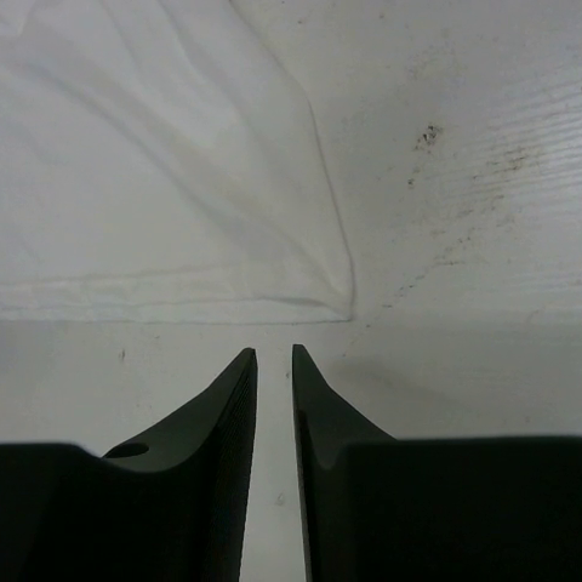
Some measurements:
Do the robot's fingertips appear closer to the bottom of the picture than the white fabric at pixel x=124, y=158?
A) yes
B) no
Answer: A) yes
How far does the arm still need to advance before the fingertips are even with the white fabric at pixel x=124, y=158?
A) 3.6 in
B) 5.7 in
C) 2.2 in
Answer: B) 5.7 in
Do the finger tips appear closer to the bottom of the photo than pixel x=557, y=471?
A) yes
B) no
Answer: B) no
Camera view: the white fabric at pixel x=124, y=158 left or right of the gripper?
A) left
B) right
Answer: A) left
